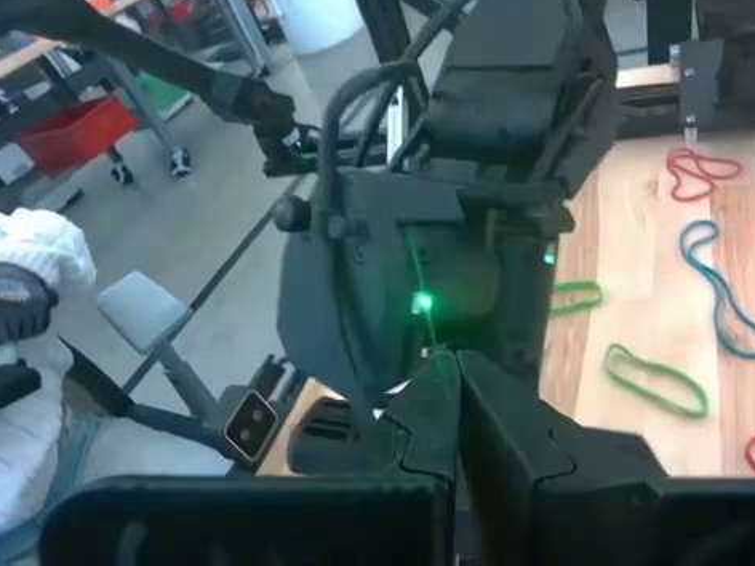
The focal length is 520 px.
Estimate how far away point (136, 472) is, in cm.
73.5
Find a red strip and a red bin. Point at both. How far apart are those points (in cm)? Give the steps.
Red strip: pixel (683, 155), depth ≈ 52.6 cm
Red bin: pixel (75, 135), depth ≈ 288.0 cm
Gap in the image plane ≈ 224.0 cm
Depth gap = 288.0 - 52.6 = 235.4 cm
Straight-line distance = √(gap in the image plane² + depth gap²) = √(224.0² + 235.4²) = 324.9 cm
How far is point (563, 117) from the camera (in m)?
0.20
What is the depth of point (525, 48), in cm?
20.7
